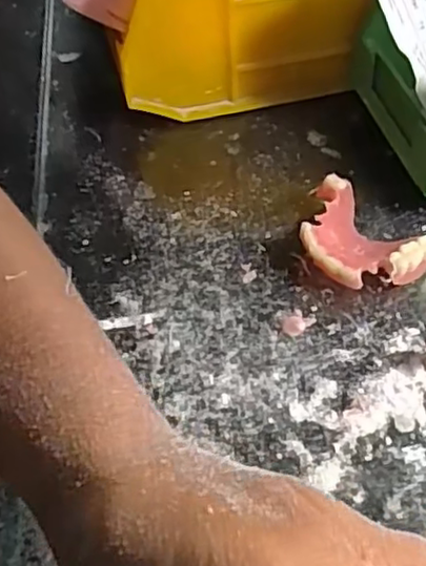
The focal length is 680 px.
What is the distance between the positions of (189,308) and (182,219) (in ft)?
0.164

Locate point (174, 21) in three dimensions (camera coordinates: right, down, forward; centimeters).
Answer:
(-1.8, -12.4, 32.2)

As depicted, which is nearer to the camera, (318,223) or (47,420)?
(47,420)

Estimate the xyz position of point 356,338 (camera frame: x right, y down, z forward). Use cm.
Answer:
(5.8, 2.2, 27.3)

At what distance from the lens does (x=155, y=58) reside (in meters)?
0.336

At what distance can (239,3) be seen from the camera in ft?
1.044

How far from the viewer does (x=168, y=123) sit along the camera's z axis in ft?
1.183

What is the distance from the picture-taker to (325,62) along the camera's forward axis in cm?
35.3

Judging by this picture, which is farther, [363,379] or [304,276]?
[304,276]

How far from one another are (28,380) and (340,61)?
0.246 m

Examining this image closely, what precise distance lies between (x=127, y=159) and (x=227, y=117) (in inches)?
2.28

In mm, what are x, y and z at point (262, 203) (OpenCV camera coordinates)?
(24, -38, 325)

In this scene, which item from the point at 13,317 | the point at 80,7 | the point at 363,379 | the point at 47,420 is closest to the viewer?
the point at 47,420

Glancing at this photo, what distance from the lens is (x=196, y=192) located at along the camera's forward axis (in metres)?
0.331

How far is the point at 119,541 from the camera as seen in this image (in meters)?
0.141

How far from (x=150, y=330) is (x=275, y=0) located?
168 millimetres

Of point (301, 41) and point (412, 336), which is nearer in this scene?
point (412, 336)

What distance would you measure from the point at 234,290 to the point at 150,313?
0.118 feet

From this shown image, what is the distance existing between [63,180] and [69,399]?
0.183 meters

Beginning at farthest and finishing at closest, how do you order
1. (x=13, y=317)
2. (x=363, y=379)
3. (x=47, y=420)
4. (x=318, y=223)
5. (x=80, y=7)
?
(x=80, y=7) → (x=318, y=223) → (x=363, y=379) → (x=13, y=317) → (x=47, y=420)

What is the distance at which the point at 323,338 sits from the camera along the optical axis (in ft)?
0.901

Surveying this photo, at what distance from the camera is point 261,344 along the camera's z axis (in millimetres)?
276

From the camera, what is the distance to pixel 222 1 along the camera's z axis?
0.316 m
